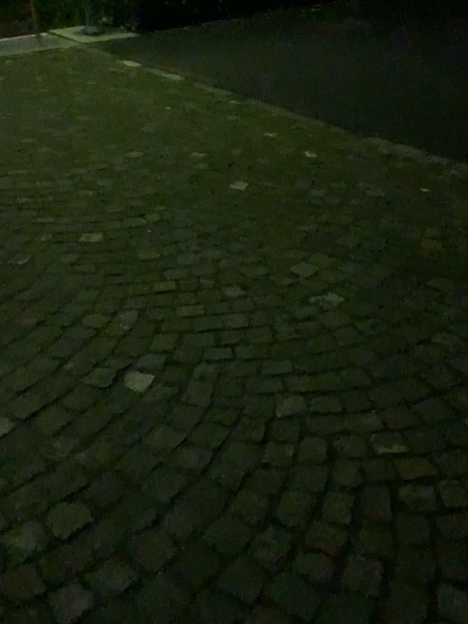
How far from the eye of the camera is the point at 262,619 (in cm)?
147

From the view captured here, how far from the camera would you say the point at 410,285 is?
2.57 m

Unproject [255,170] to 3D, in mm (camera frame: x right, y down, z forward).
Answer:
(108, -703, 3549)

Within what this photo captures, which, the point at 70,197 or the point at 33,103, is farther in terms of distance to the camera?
the point at 33,103

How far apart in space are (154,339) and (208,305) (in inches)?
10.2

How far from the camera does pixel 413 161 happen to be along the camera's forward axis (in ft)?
12.0

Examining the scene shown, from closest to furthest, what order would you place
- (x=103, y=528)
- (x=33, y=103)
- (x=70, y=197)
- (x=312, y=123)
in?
(x=103, y=528)
(x=70, y=197)
(x=312, y=123)
(x=33, y=103)

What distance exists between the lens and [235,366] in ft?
7.12

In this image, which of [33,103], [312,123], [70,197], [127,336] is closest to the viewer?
[127,336]

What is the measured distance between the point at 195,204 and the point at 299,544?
1908 millimetres

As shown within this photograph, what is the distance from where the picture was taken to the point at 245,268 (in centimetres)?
269

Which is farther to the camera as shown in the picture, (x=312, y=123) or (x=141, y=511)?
(x=312, y=123)

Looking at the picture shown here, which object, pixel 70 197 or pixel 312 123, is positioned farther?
pixel 312 123

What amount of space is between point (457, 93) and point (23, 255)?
3.18m

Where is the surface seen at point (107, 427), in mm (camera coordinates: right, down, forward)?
(-342, 309, 1958)

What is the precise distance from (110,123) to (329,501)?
3.16 meters

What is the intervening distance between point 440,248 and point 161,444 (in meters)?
1.49

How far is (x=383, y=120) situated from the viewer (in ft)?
13.8

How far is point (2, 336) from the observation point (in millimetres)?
2347

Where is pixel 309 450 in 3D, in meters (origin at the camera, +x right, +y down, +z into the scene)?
(0.19, 0.35, 1.87)

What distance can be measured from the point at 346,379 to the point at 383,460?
0.33 m

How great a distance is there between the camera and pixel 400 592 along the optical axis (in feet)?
4.97

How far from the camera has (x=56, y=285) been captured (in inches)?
103
